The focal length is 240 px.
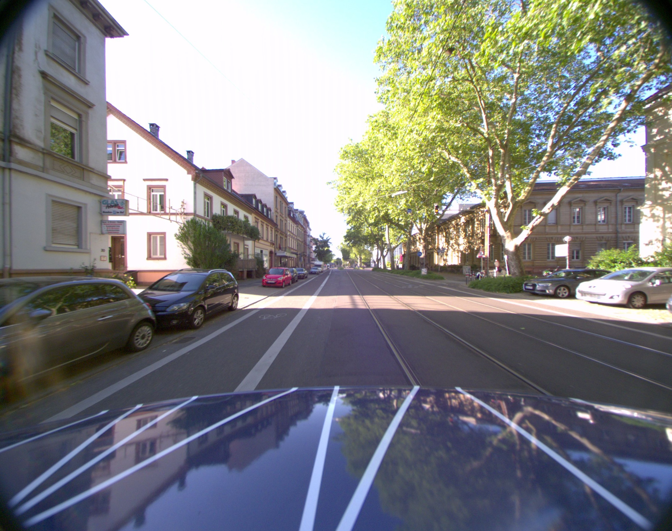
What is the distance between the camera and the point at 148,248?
55.3 ft

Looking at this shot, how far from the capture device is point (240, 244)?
25.0 m

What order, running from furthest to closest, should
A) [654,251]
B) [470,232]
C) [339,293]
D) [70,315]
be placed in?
[470,232], [654,251], [339,293], [70,315]

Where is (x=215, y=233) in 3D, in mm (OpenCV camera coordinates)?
(-8616, -2424, 16721)

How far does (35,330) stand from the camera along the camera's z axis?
3.04 meters

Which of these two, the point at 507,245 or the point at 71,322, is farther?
the point at 507,245

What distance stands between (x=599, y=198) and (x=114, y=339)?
43385 millimetres

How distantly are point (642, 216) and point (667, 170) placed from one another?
9.70 feet

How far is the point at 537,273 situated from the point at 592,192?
36.6 ft

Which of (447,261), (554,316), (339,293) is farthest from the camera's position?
(447,261)

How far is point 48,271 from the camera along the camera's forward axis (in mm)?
8390

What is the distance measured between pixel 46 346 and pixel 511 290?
1733 cm

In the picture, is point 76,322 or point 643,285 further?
point 643,285

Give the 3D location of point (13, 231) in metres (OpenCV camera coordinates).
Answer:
(-10.24, -1.16, 7.46)

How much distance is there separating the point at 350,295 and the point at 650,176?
74.2 feet

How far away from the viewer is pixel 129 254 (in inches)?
664

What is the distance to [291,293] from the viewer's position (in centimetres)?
1545

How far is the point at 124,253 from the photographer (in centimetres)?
1682

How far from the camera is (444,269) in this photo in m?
44.5

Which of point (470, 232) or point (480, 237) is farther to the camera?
point (470, 232)

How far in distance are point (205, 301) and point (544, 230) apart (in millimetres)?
36630

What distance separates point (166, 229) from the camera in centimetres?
1681

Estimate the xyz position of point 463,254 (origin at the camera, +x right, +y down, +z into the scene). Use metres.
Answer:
(22.12, -2.32, 41.52)
